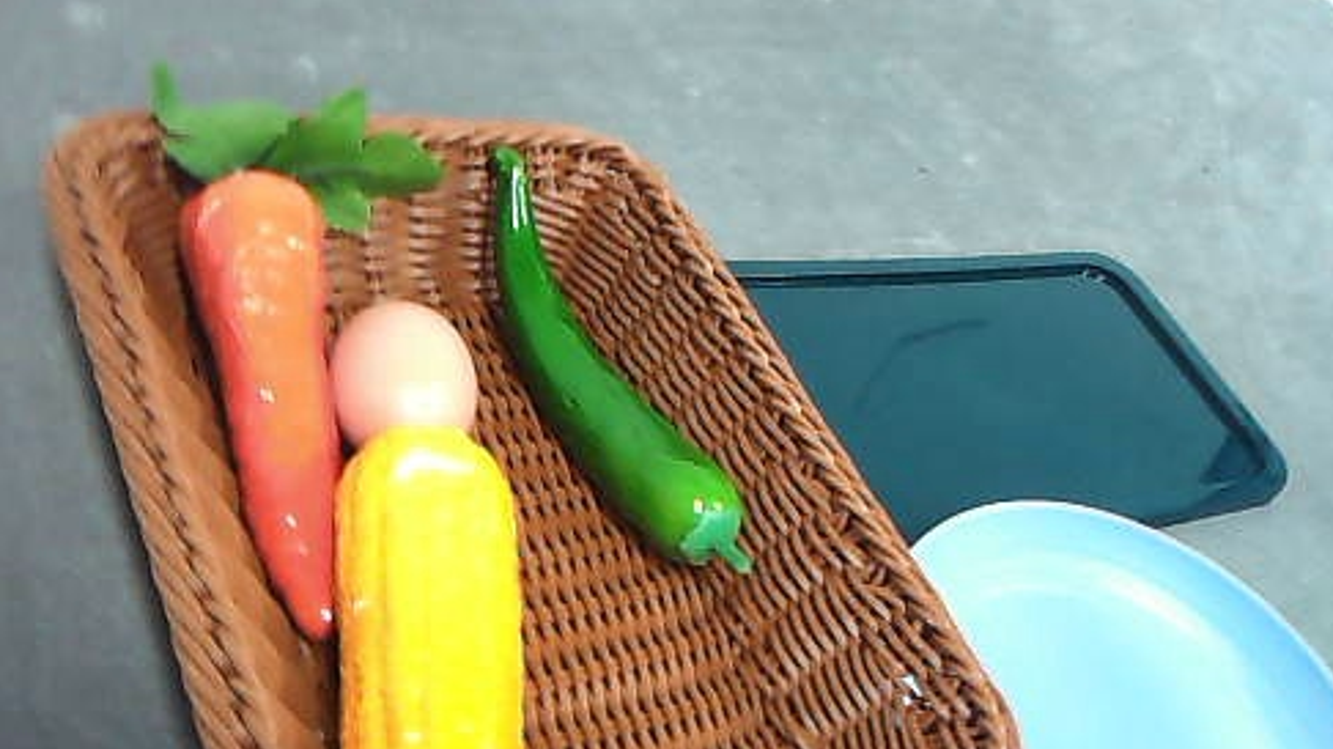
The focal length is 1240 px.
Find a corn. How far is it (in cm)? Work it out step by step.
Location: (429, 640)
Edge pixels: (342, 656), (520, 652)
Size in pixels = sqrt((520 - 342)**2 + (656 - 652)**2) = 178 px
Actual size ~ 4.3 cm
Depth = focal length * actual size / size in pixels = 1240 * 4.3 / 178 = 30.0 cm
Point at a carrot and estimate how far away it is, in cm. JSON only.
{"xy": [270, 382], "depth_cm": 34.8}
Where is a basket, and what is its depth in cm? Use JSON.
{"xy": [810, 722], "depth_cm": 37.9}
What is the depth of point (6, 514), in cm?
34.7
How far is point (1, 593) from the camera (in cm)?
33.2
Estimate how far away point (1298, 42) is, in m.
1.005
